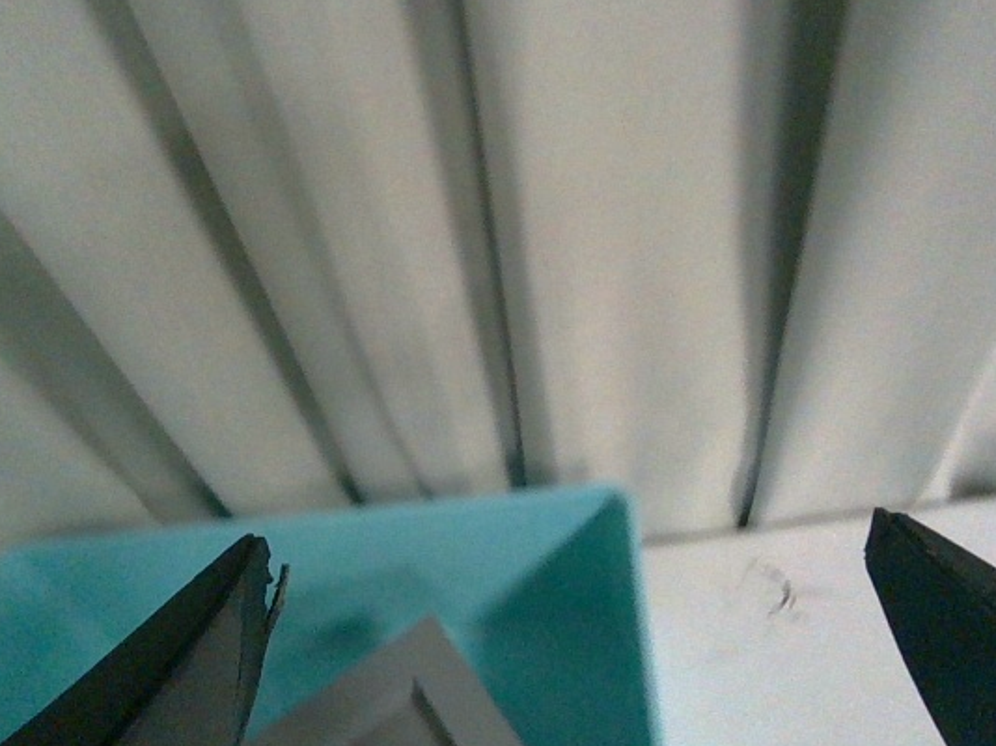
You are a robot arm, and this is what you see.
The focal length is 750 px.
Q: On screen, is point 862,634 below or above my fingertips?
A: Below
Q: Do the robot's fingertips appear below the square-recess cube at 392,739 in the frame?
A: No
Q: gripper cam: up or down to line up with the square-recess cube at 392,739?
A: Down
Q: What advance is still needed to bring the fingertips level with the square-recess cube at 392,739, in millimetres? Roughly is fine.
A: About 93 mm
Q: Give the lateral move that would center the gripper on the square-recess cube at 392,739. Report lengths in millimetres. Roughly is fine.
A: Left by 40 mm
